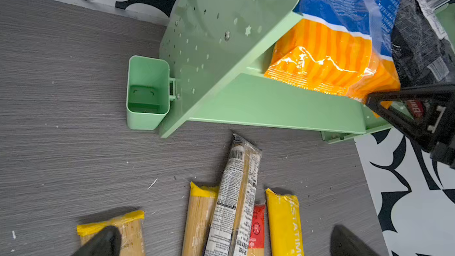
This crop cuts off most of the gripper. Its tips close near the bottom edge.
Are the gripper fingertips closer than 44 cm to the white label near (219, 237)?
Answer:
yes
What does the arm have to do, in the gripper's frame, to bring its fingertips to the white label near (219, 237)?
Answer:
0.2 cm left, 25.6 cm down, 18.4 cm forward
